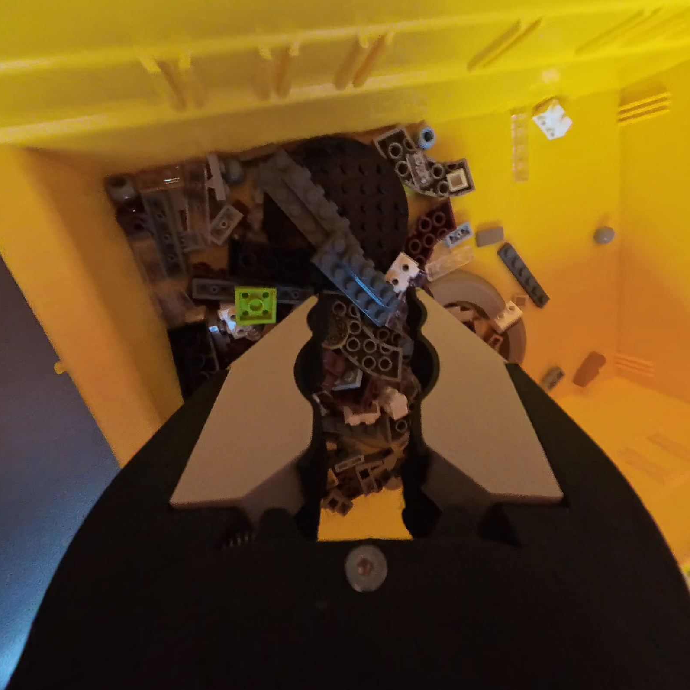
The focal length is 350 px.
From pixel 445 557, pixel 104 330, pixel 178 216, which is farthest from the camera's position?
pixel 178 216

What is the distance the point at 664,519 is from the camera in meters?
0.154

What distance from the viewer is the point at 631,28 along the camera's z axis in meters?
0.102

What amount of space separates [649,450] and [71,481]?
0.951 feet

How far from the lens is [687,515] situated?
0.153m

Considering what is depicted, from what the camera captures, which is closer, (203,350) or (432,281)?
(203,350)

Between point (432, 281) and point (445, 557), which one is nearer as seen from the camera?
point (445, 557)

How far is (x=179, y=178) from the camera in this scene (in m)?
0.134

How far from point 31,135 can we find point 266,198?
0.070m

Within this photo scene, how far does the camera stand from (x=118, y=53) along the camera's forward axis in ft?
0.224

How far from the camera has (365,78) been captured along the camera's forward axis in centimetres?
9.8

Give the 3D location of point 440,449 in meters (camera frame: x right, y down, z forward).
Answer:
(0.020, 0.021, 0.071)

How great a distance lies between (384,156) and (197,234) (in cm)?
8.7

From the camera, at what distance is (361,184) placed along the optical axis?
148mm

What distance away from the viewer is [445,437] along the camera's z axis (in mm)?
74

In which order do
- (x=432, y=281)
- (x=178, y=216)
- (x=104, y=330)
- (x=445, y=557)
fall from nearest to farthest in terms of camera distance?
(x=445, y=557) < (x=104, y=330) < (x=178, y=216) < (x=432, y=281)

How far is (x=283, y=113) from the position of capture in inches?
4.31

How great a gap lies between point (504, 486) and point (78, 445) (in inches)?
6.99

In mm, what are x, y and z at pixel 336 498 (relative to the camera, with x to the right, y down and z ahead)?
(-3, 80, 189)

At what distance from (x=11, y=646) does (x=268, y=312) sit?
0.201m

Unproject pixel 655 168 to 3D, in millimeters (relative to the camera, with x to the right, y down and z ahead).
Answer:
(172, -98, 174)

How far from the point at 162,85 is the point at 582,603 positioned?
122 millimetres

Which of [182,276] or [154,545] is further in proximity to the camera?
[182,276]
